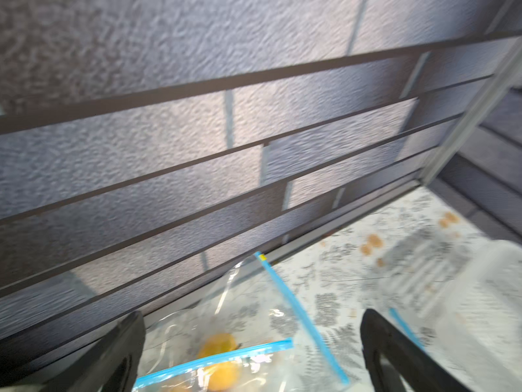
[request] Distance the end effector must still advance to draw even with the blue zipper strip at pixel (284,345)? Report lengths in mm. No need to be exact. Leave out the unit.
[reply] 153
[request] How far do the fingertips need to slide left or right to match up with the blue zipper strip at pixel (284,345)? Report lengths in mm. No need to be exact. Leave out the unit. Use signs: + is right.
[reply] 56
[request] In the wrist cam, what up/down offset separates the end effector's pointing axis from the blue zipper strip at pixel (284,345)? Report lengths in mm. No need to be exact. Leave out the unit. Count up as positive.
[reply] -277
